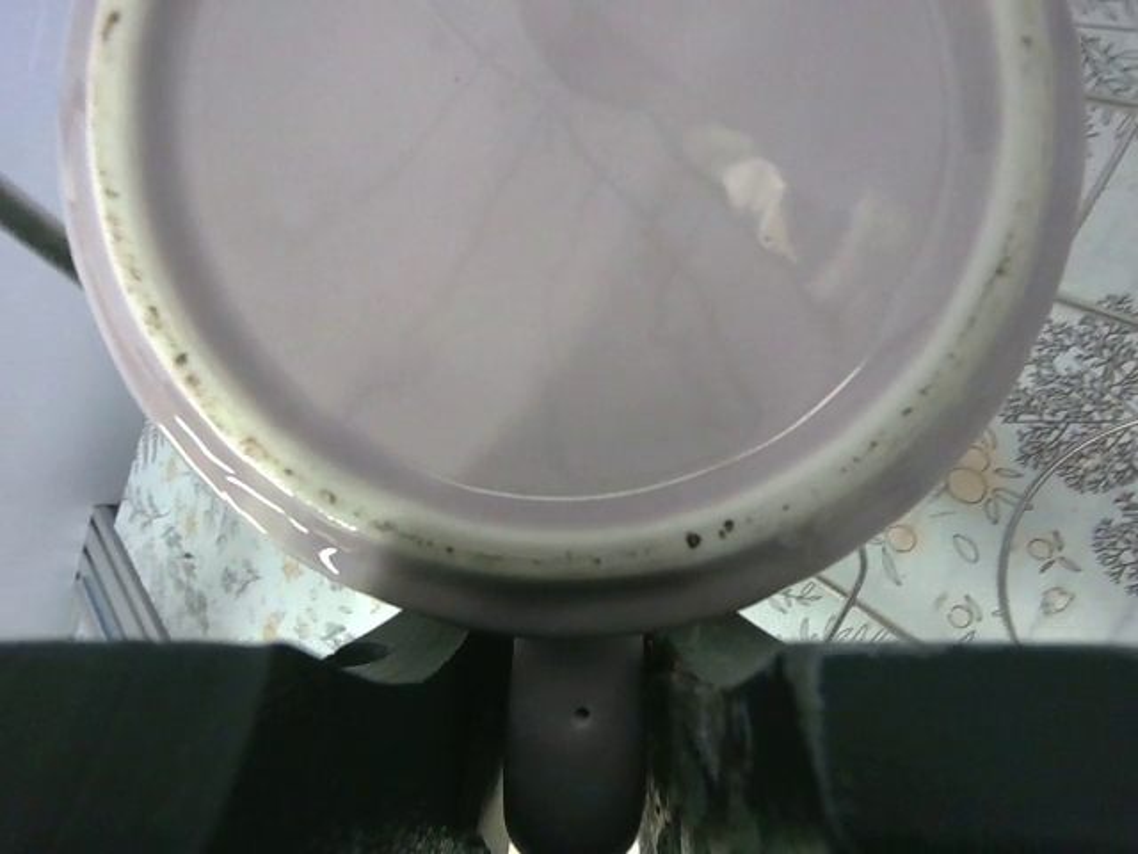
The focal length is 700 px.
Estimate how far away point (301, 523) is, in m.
0.065
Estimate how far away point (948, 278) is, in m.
0.064
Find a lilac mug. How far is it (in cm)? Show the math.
Location: (569, 267)
Opposite edges: (98, 317), (1044, 317)
Size in the image = 1044 − 98 = 946 px
Physical size ≈ 9.1 cm
Depth = focal length × physical size ÷ size in the image = 700 × 9.1 ÷ 946 = 6.7 cm
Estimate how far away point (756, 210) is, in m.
0.067
